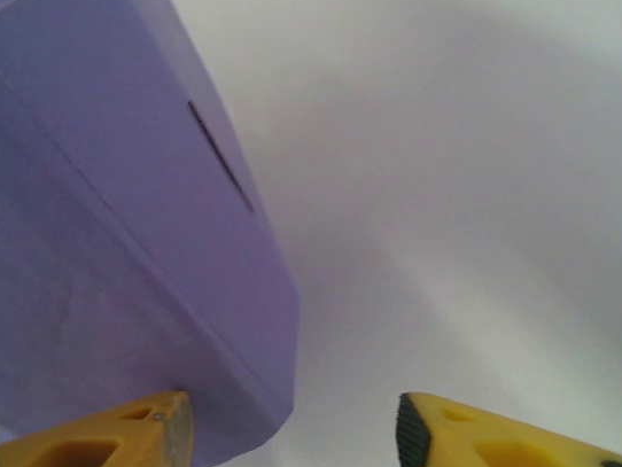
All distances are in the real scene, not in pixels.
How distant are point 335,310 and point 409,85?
0.162m

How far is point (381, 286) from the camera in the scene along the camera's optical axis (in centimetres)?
26.0

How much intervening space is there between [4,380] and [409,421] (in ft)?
0.260

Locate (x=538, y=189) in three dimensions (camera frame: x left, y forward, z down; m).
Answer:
(-0.121, 0.243, -0.023)

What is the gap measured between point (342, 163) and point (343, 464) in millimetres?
186

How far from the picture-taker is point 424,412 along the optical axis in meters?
0.080

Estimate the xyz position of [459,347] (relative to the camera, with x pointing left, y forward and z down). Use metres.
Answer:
(-0.075, 0.228, 0.058)

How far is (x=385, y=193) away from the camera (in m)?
0.285

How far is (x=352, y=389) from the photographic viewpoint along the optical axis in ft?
0.795

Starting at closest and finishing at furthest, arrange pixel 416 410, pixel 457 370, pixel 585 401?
pixel 416 410 < pixel 585 401 < pixel 457 370

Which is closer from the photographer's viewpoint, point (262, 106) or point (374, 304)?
point (374, 304)

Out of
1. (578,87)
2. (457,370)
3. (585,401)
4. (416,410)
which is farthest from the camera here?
(578,87)

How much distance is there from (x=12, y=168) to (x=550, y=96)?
277mm

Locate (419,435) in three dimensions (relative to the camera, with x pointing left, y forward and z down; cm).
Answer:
(-1.9, 7.9, 3.6)

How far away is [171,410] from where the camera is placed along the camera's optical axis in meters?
0.080

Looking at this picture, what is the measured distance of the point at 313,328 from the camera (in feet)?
0.879

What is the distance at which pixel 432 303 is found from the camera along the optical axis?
24.3 centimetres

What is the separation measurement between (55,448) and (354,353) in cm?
19.7

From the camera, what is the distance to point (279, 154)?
1.119 feet

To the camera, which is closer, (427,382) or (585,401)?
(585,401)

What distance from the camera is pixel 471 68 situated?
295mm

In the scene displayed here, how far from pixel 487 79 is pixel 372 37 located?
103 millimetres

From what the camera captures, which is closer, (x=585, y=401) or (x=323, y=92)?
(x=585, y=401)
